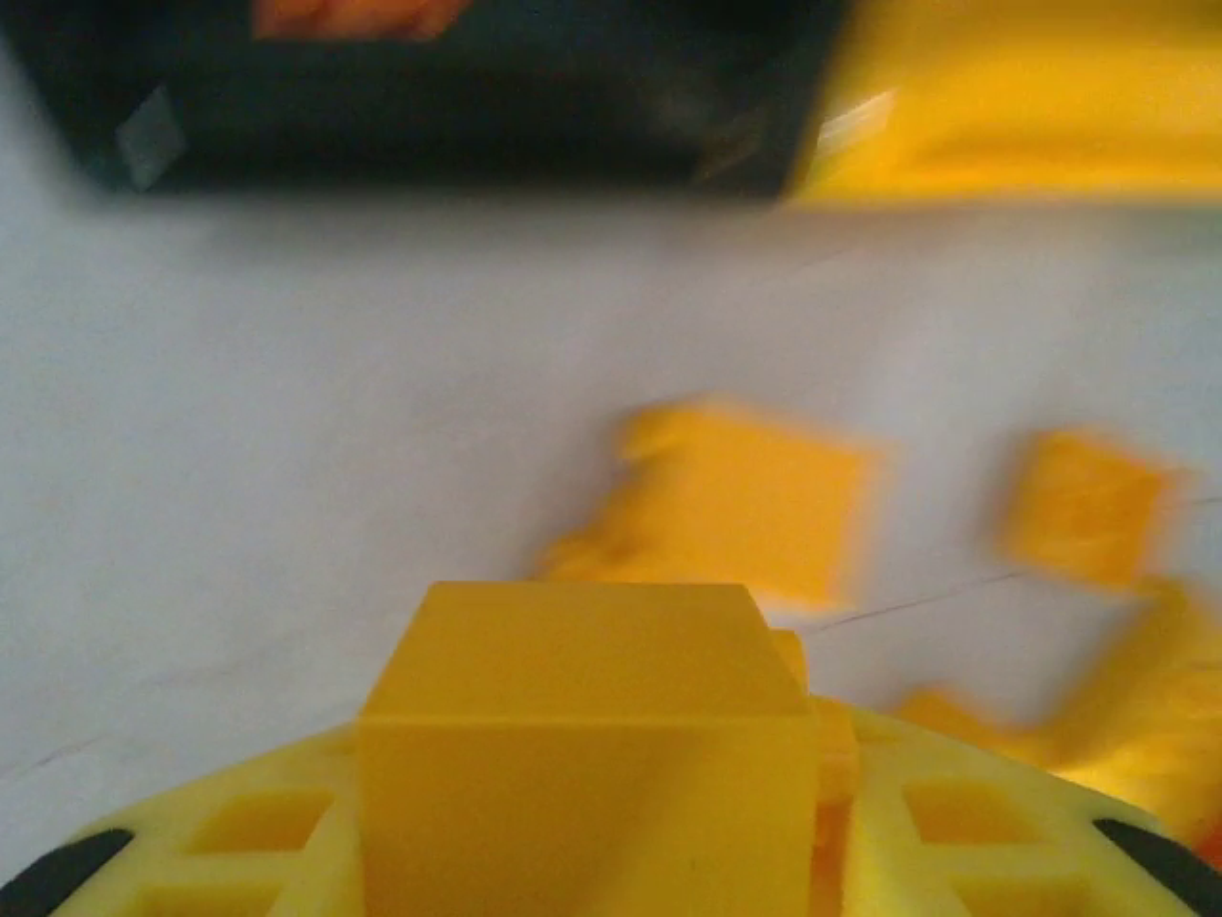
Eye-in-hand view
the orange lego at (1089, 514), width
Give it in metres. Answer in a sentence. The real width of the orange lego at (1089, 514) is roughly 0.033 metres.
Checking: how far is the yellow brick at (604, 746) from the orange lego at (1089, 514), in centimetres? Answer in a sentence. The distance from the yellow brick at (604, 746) to the orange lego at (1089, 514) is 15.7 centimetres.
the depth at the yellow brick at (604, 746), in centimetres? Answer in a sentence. Measured from the camera, the yellow brick at (604, 746) is 5.4 centimetres away.
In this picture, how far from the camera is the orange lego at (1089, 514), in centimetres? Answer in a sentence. Measured from the camera, the orange lego at (1089, 514) is 16.7 centimetres away.
